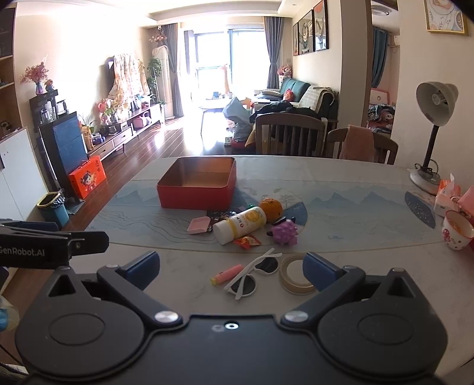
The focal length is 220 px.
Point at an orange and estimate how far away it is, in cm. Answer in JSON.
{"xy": [272, 207], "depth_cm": 46.0}
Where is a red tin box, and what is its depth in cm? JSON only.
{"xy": [186, 174], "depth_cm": 68.6}
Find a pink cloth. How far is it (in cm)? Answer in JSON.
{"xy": [358, 146], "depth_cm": 104.6}
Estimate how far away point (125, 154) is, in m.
3.064
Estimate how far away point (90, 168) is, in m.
2.079
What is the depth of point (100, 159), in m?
2.427
